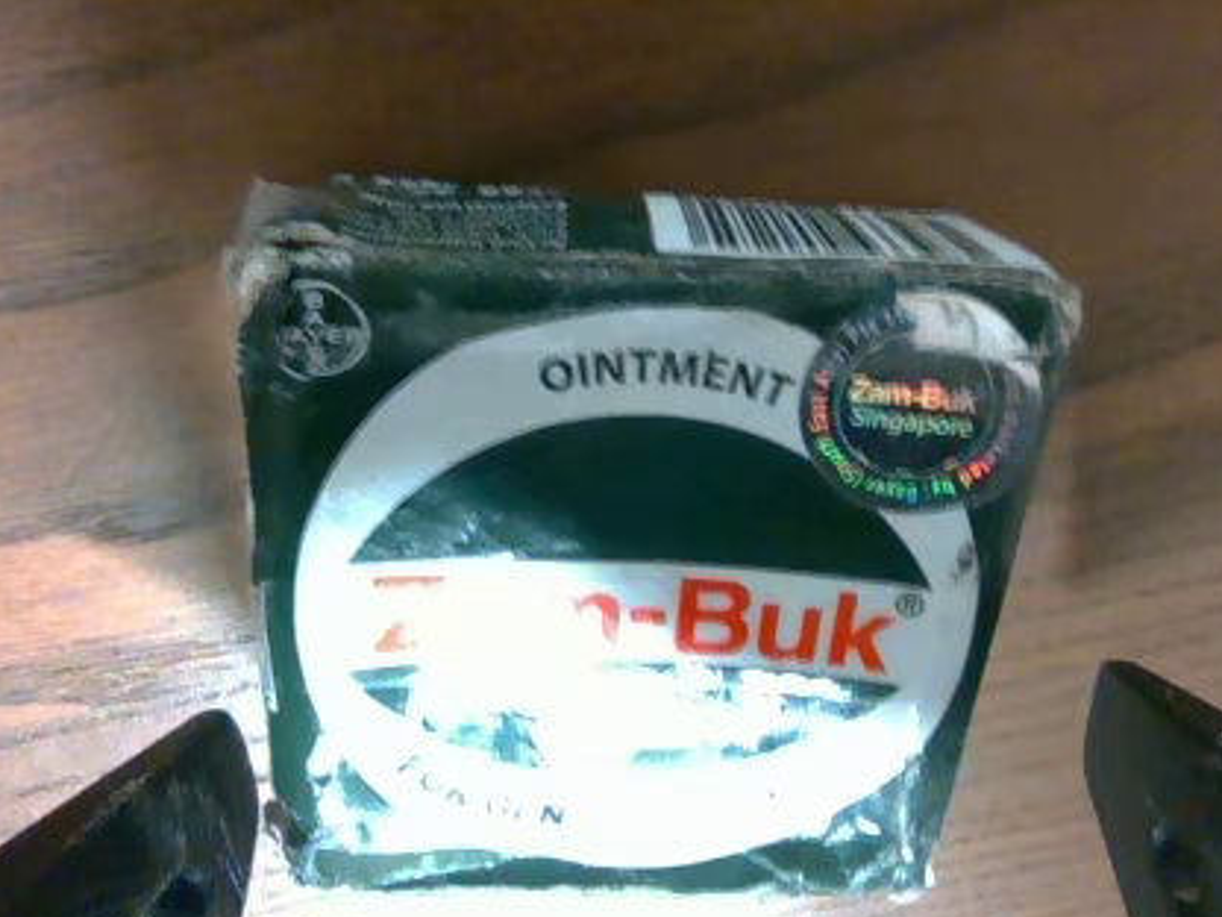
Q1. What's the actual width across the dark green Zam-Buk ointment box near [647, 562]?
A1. 63 millimetres

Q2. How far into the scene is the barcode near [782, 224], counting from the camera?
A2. 80 millimetres or so.

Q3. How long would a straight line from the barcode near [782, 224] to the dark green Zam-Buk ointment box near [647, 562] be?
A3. Roughly 30 millimetres in a straight line.

